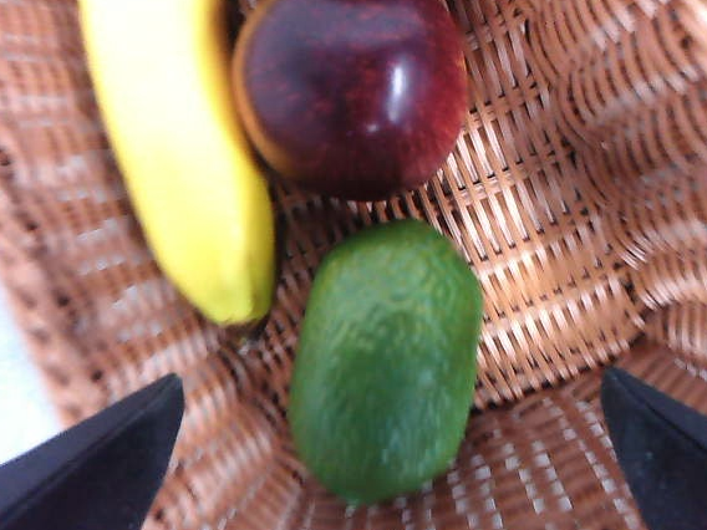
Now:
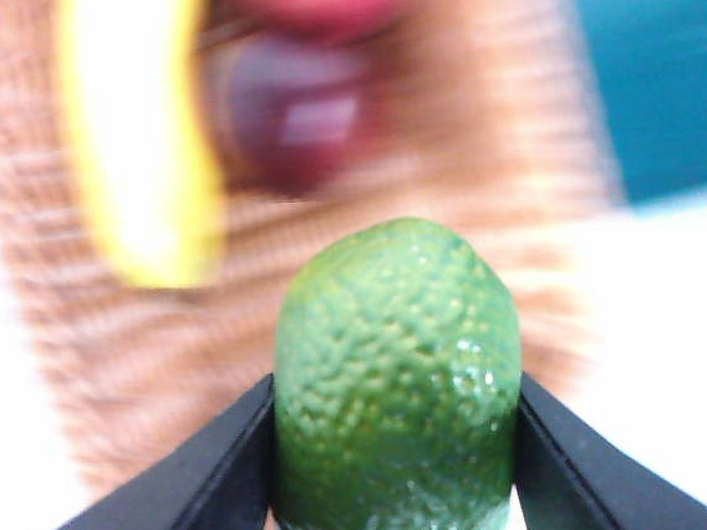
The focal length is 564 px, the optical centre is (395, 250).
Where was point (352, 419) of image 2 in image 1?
moved
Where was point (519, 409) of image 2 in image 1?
on the gripper
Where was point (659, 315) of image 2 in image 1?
out of view
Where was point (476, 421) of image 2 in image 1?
moved
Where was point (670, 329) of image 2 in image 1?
out of view
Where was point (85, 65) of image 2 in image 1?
[109, 43]
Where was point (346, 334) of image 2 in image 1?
moved
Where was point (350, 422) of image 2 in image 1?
moved
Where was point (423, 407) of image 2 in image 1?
moved
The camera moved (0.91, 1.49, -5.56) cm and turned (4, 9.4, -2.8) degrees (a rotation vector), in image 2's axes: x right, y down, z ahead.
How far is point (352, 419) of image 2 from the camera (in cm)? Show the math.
Match in image 1: it moved, so can't triangulate
Estimated depth: about 8.6 cm
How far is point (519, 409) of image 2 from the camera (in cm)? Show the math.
Match in image 1: it moves with the camera, so can't triangulate
Estimated depth: about 10.2 cm
